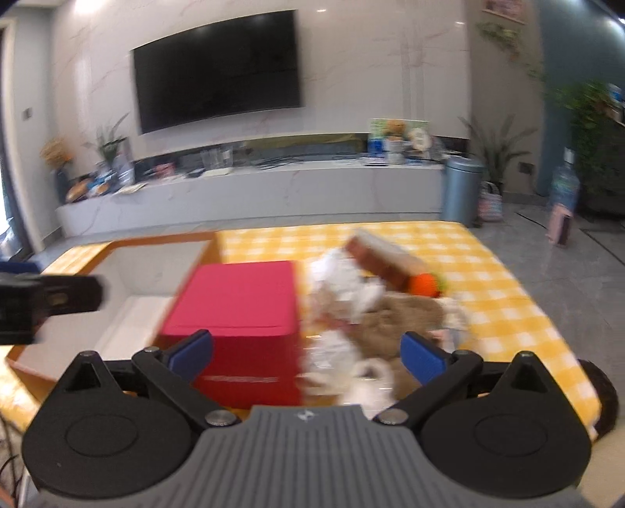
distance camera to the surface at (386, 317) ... 1.0 feet
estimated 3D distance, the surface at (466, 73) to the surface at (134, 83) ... 7.6 feet
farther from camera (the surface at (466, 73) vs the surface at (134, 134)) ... The surface at (134, 134)
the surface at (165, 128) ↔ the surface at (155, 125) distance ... 0.3 feet
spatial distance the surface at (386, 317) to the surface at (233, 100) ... 5.8 feet
